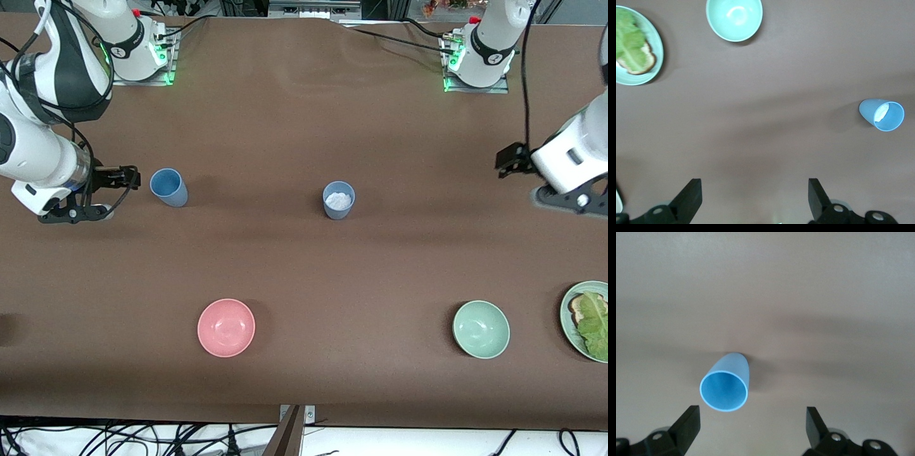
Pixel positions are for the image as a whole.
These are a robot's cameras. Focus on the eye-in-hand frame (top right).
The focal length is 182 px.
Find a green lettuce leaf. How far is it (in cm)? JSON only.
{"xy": [630, 35], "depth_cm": 46.1}
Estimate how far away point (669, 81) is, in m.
0.524
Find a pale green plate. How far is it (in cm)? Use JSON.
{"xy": [655, 44], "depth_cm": 49.0}
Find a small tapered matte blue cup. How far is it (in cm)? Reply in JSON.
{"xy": [881, 115], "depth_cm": 51.5}
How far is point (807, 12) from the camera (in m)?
0.476
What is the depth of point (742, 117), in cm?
55.6
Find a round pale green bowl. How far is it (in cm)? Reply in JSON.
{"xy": [734, 17], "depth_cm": 47.3}
